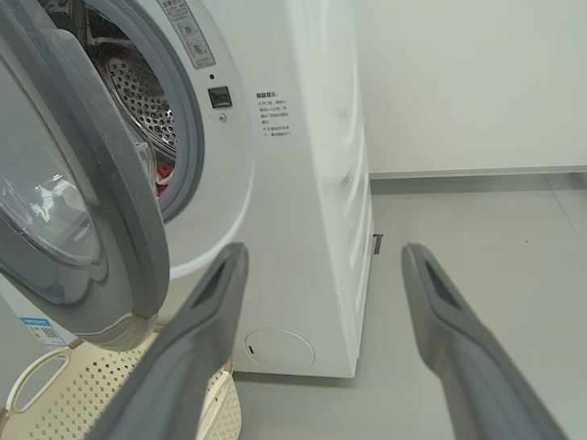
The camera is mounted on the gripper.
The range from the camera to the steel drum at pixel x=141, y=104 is 0.513 m.
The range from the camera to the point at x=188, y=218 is 0.501 m.
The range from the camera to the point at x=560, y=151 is 0.883 m.
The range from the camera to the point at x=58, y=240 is 0.507 m.
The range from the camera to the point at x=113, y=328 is 0.364 m.
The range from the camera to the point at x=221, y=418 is 0.469 m.
